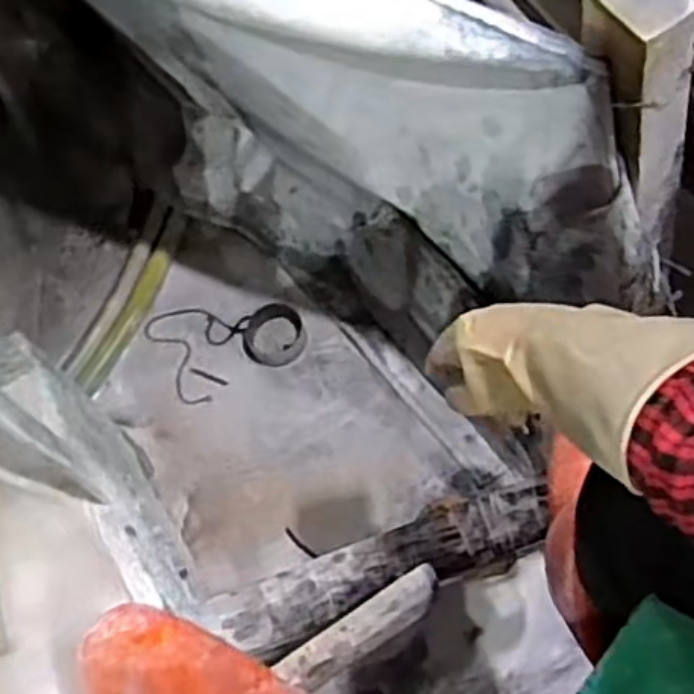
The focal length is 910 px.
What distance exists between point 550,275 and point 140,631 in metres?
0.53

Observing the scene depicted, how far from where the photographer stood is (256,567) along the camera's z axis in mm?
1251

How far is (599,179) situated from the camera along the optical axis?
767mm

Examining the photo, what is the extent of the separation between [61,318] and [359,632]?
0.85 m

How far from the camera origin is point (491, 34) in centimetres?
71.9

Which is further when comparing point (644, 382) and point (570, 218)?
point (570, 218)

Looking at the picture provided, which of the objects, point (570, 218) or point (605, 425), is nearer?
point (605, 425)

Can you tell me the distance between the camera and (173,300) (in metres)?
1.41

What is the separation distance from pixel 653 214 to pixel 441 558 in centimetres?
38.3

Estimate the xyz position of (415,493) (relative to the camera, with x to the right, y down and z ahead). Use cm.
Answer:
(9.7, 19.9, 124.9)

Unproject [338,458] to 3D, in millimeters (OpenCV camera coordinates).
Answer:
(-9, 154, 1282)

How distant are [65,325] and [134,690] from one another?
852 millimetres

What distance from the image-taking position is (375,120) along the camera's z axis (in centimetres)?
97.5

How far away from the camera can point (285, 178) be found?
4.402 ft

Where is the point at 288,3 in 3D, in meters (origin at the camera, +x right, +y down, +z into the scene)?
(-0.049, -0.299, 0.793)

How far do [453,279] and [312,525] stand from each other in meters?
0.39

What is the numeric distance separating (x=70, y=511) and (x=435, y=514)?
34.5 cm

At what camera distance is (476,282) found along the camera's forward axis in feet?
3.73

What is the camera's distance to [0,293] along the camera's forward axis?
139.0cm

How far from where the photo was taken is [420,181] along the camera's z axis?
3.508 feet
